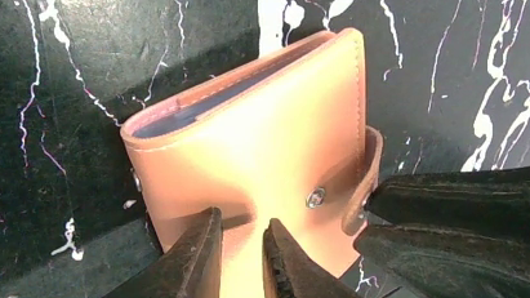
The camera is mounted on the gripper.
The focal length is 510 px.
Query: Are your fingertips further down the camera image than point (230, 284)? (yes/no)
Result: No.
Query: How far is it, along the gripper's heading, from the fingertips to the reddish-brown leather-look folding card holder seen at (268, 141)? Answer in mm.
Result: Roughly 12 millimeters.
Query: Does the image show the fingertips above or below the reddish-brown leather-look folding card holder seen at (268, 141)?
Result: Below.
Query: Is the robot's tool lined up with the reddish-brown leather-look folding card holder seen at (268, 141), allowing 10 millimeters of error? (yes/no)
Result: No.
